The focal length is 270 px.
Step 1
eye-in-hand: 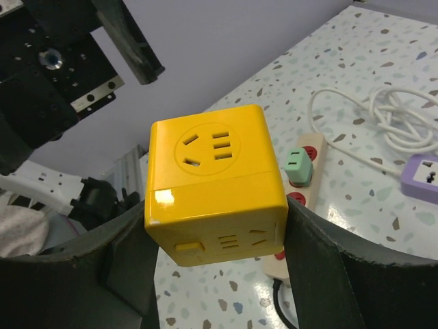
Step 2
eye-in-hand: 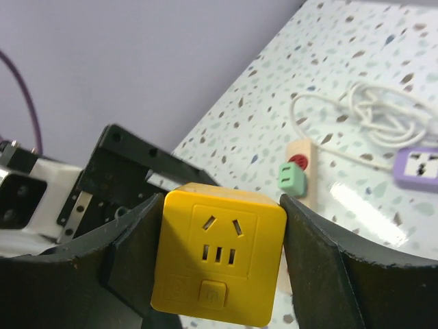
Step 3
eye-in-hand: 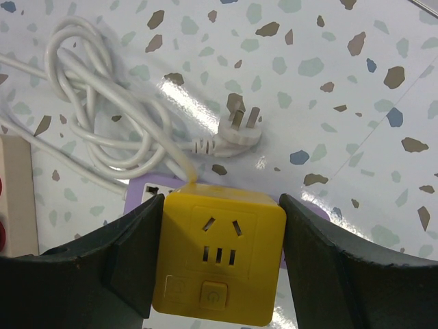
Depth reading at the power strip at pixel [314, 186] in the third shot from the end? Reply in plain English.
Close to 41.3 cm.
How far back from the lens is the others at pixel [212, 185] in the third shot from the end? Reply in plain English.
That's 10.8 cm.
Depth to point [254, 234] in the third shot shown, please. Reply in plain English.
Roughly 12.0 cm from the viewpoint.
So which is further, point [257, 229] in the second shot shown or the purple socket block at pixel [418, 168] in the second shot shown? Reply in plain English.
I think the purple socket block at pixel [418, 168] in the second shot shown.
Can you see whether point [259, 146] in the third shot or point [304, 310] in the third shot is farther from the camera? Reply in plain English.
Point [259, 146] in the third shot is the farther one.
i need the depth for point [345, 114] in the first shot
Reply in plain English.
It's roughly 49.0 cm from the lens.
